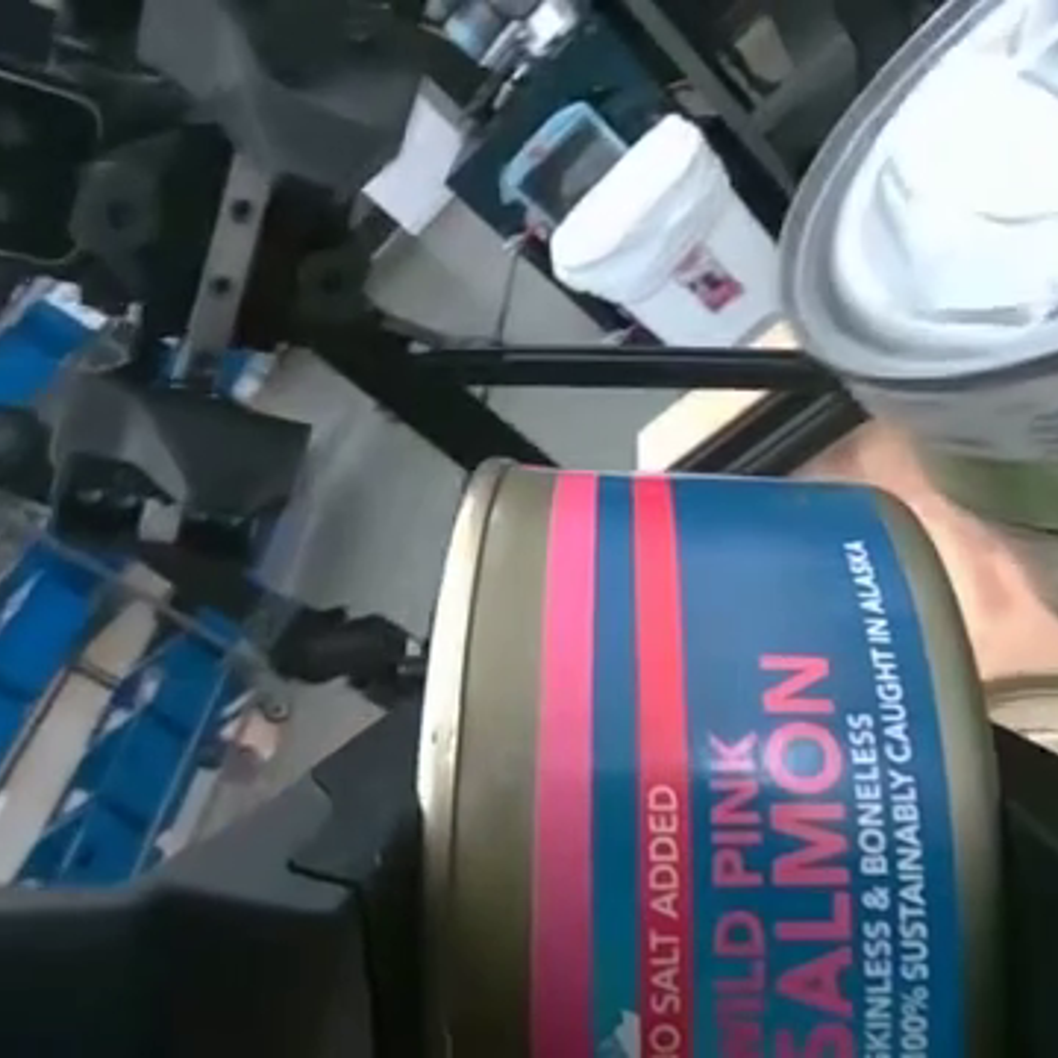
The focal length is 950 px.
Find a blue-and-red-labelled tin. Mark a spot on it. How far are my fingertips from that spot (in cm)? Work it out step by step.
Where the fingertips would meet: at (692, 695), depth ≈ 10.9 cm
Blue-and-red-labelled tin: at (706, 789), depth ≈ 7.1 cm
Forward = object depth − fingertip depth = 7.1 − 10.9 = -3.8 cm
Right of the fingertips ≈ -0.3 cm
Down from the fingertips ≈ 0.1 cm
Straight-line distance = √(forward² + right² + down²) = √((-3.8)² + (-0.3)² + 0.1²) = 3.8 cm
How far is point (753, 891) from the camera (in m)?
0.069
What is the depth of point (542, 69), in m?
2.603
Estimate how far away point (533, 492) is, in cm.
9.3
